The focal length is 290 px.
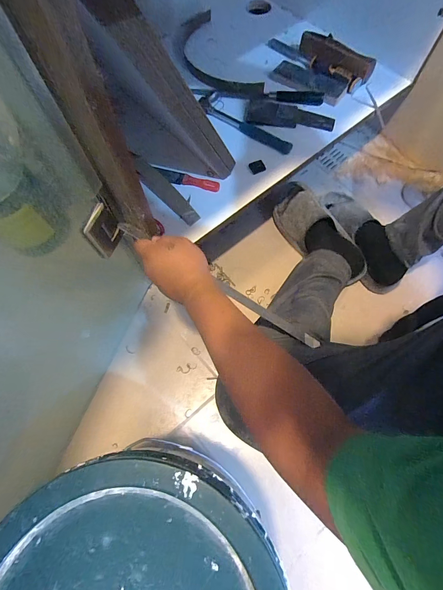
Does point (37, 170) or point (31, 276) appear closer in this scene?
point (37, 170)

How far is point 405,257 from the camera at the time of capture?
623 mm

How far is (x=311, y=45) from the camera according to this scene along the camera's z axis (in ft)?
2.40

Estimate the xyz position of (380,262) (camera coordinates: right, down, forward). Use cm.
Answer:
(35.5, -7.2, 65.6)

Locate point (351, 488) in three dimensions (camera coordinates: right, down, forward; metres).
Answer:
(0.088, 0.131, 0.198)

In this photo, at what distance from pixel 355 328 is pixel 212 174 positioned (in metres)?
0.47

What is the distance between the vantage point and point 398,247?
0.62 m

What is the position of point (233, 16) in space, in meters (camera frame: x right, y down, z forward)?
(0.037, -0.839, 0.883)

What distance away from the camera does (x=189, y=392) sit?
629 millimetres

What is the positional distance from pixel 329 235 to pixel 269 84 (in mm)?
407

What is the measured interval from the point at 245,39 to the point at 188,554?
4.140 feet

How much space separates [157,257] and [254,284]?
1.203 ft

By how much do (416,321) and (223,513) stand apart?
0.36 meters

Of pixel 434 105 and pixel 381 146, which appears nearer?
pixel 434 105

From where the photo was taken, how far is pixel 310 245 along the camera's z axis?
68.2cm

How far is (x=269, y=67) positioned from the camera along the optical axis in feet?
2.48

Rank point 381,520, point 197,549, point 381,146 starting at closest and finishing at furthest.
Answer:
point 381,520 → point 197,549 → point 381,146

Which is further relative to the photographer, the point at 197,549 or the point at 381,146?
the point at 381,146

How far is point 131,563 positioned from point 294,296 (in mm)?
419

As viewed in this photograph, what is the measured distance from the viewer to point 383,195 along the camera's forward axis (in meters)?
0.82

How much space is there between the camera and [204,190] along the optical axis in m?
0.62

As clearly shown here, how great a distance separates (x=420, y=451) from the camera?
0.613 feet

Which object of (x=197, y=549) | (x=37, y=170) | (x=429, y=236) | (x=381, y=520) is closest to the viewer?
(x=381, y=520)
